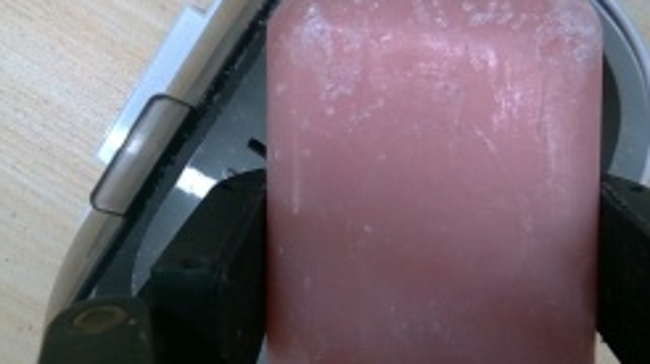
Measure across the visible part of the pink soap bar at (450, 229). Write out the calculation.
True size: about 4.6 cm
Endpoints: (268, 229), (595, 229)
Apparent size = 595 - 268 = 327 px
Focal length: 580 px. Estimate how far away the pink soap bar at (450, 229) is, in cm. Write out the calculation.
Depth = focal length * true size / apparent size = 580 * 4.6 / 327 = 8.2 cm
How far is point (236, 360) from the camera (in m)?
0.074
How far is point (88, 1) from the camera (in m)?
0.150
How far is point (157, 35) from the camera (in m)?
0.151
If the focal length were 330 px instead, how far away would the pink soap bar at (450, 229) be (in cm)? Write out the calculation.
Depth = focal length * true size / apparent size = 330 * 4.6 / 327 = 4.6 cm
